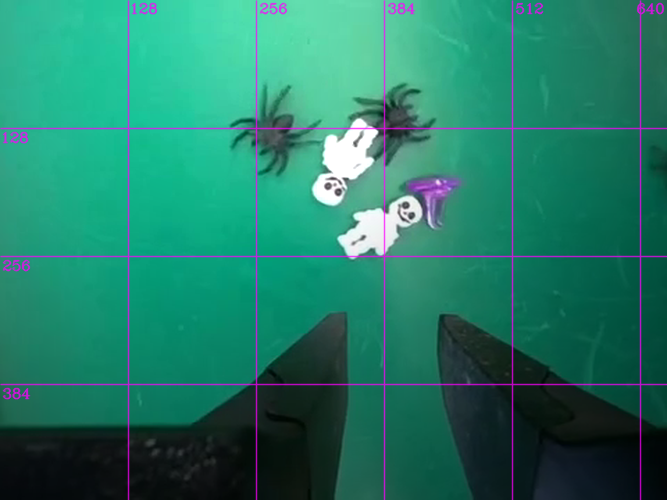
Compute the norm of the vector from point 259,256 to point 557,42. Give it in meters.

0.160

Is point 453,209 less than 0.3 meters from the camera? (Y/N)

Y

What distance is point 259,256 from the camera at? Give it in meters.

0.183

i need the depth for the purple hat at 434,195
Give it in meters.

0.190

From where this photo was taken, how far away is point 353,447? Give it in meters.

0.201

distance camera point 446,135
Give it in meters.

0.190

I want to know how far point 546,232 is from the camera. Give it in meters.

0.204

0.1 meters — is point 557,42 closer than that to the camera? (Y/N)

N

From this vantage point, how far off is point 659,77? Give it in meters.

0.204

